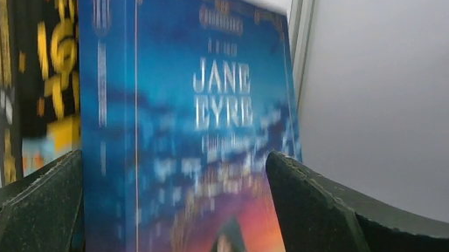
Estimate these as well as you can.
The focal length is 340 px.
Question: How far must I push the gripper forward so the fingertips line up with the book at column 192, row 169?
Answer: Approx. 0.6 centimetres.

